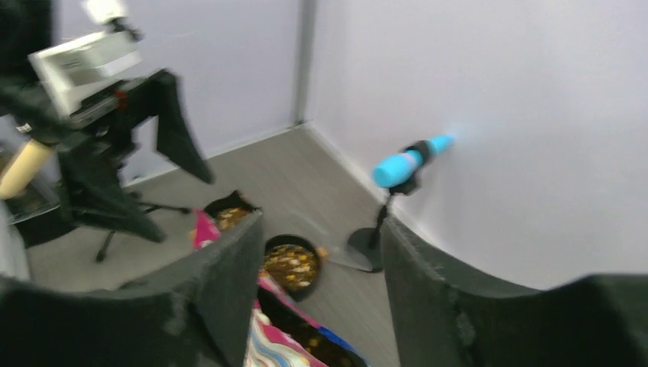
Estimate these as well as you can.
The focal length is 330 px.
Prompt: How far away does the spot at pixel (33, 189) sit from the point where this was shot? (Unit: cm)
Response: ~64 cm.

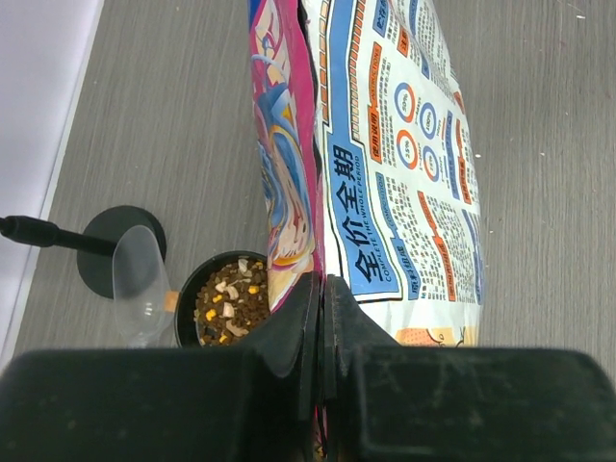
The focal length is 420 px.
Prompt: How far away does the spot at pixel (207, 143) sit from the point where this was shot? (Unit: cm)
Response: ~51 cm.

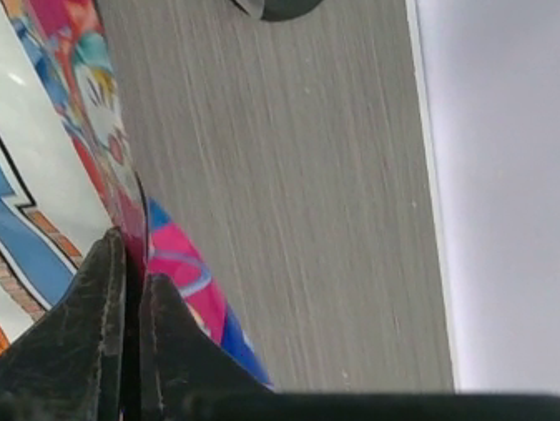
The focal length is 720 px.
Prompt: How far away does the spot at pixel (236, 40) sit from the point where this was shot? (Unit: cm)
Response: ~48 cm.

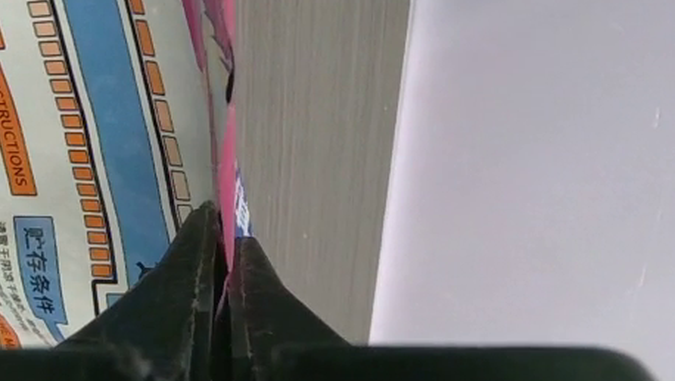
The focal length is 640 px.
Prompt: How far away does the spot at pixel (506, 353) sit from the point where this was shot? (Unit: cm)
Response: ~4 cm.

